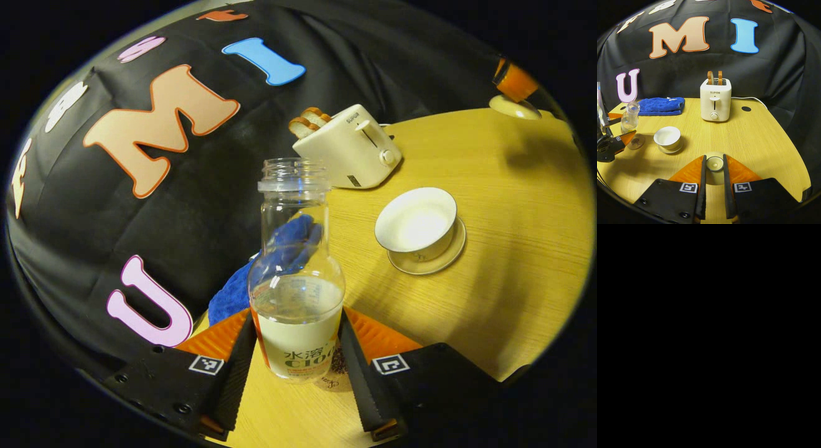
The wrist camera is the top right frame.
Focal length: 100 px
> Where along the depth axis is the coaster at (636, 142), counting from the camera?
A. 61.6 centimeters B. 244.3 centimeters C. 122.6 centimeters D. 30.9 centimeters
D. 30.9 centimeters
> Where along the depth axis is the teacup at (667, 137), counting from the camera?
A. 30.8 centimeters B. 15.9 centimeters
A. 30.8 centimeters
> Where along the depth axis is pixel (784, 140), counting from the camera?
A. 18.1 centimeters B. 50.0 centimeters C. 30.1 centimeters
C. 30.1 centimeters
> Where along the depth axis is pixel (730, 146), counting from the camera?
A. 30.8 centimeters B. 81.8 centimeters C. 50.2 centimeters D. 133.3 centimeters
A. 30.8 centimeters
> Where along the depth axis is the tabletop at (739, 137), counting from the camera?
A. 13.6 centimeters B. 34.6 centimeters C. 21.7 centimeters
B. 34.6 centimeters
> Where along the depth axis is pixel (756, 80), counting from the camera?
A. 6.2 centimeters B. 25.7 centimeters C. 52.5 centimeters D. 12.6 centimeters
C. 52.5 centimeters
